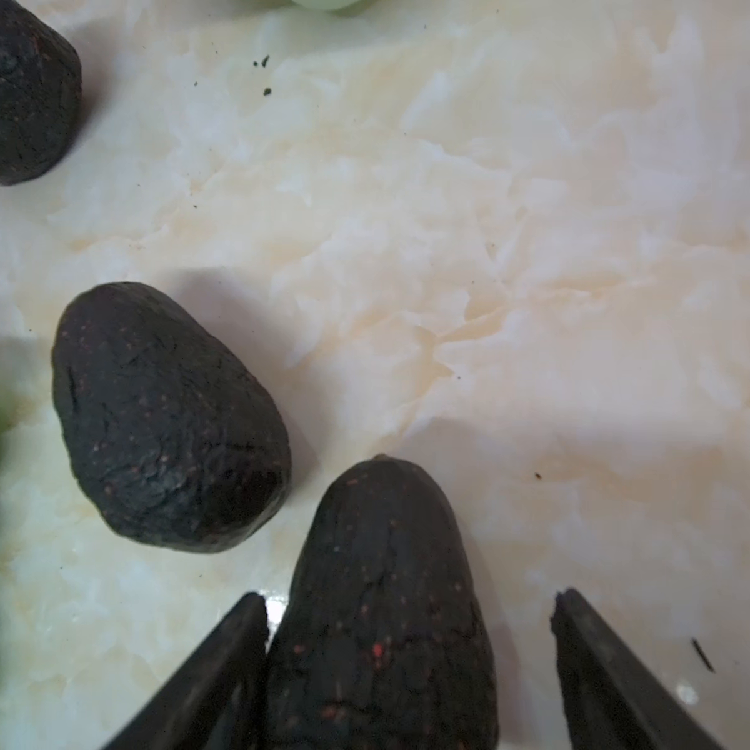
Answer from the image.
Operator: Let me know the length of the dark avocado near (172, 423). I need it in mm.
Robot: 85
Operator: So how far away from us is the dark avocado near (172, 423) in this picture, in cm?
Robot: 11
